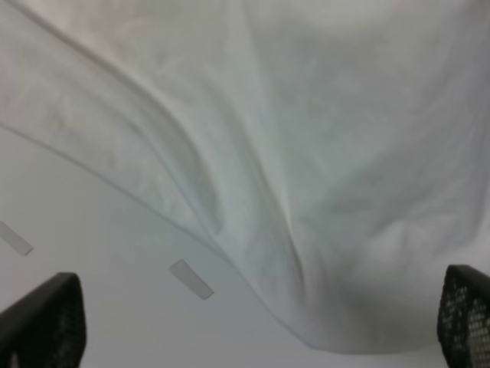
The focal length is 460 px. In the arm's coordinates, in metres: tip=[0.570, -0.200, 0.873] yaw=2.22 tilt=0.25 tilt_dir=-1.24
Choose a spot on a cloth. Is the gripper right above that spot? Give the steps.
Cloth: at (291, 152)
Spot straight below the gripper: (301, 166)
Error right in the picture: about -0.005 m
Error up in the picture: about 0.008 m
Picture right, in the arm's axes = (cos(yaw), sin(yaw)) = (cos(2.22), sin(2.22)) = (-0.605, 0.797)
Picture up, in the arm's axes = (-sin(yaw), cos(yaw)) = (-0.797, -0.605)
Move = error right * picture right + error up * picture up = -0.005 * (-0.605, 0.797) + 0.008 * (-0.797, -0.605) = (-0.003, -0.009) m
Goal = tip + move = (0.570, -0.200) + (-0.003, -0.009) = (0.567, -0.209) m
Distance to move = sqrt((-0.003)^2 + (-0.009)^2) = 0.009 m
Lined up (within 0.02 m)? 0.009 < 0.02, so yes
